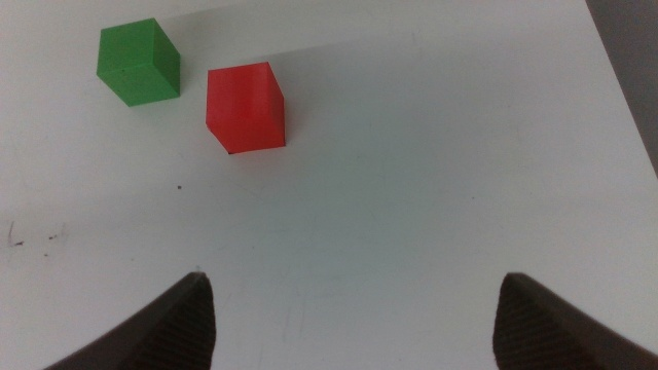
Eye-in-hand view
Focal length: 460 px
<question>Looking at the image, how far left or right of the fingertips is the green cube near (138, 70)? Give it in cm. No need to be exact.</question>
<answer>17 centimeters left</answer>
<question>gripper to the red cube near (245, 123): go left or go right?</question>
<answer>left</answer>
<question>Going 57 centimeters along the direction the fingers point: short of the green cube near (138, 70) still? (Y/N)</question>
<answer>N</answer>
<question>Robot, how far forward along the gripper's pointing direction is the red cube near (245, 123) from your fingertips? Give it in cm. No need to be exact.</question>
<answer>about 24 centimeters</answer>
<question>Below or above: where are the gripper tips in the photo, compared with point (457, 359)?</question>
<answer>above</answer>
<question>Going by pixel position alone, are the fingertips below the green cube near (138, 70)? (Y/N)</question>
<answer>Y</answer>
